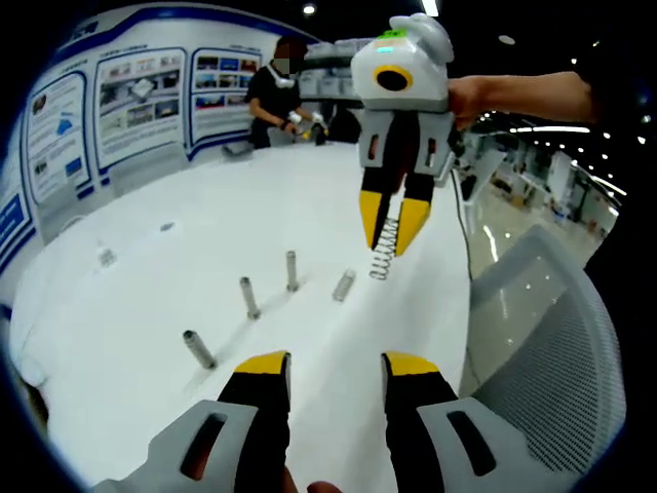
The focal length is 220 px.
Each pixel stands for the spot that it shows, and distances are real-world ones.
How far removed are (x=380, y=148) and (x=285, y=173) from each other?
2.123 ft

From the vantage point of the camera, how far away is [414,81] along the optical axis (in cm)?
11.0

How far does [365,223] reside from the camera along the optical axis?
0.575 ft

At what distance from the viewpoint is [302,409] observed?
15.8 cm

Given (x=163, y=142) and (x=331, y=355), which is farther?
(x=163, y=142)

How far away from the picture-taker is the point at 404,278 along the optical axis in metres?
0.320

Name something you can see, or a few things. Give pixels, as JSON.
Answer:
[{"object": "spring", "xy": [382, 258]}]

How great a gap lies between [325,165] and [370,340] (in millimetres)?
806

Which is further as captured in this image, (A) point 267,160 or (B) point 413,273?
(A) point 267,160

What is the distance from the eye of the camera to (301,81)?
215.6 centimetres

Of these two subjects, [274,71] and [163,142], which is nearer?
[274,71]

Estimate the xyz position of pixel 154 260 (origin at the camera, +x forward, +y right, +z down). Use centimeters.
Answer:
(29.7, -32.0, 1.6)

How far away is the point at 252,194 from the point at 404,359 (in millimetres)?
567

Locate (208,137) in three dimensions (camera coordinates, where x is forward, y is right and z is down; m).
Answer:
(1.818, -1.311, -1.217)

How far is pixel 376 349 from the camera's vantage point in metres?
0.218

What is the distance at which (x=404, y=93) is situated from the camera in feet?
0.414

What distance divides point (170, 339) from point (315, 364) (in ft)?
0.571

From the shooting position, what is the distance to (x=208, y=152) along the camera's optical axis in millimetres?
1913
